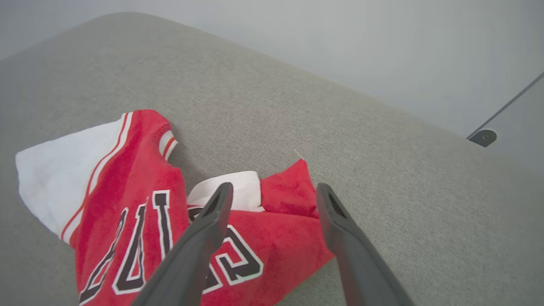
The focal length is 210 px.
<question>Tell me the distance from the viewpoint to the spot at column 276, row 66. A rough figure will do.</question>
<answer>381 mm</answer>
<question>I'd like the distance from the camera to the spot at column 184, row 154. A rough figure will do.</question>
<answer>244 mm</answer>
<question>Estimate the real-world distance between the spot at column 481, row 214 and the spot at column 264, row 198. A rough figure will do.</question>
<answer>263 mm</answer>
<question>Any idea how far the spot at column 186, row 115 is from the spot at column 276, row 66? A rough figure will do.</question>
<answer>193 mm</answer>
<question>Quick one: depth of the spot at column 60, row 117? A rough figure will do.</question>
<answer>271 mm</answer>
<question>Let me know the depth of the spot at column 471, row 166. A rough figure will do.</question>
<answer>283 mm</answer>
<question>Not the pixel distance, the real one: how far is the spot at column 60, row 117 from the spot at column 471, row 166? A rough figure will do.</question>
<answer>567 mm</answer>
